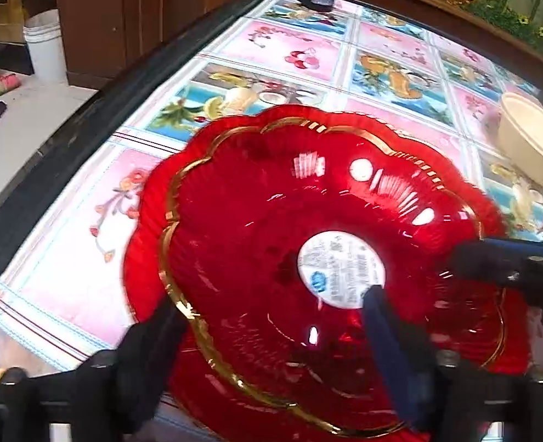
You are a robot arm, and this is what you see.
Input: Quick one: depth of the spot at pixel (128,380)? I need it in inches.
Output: The distance from the camera to the spot at pixel (128,380) is 2.7 inches.
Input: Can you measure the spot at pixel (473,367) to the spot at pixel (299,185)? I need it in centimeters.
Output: Taking depth into account, the spot at pixel (473,367) and the spot at pixel (299,185) are 14.2 centimeters apart.
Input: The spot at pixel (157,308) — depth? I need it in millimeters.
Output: The distance between the lens and the spot at pixel (157,308) is 100 millimeters.
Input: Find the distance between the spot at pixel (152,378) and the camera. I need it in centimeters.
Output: The camera is separated from the spot at pixel (152,378) by 7.8 centimeters.
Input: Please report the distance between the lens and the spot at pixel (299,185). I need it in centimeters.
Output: The spot at pixel (299,185) lies at roughly 19.3 centimeters from the camera.
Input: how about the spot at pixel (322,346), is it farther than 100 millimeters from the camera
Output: Yes
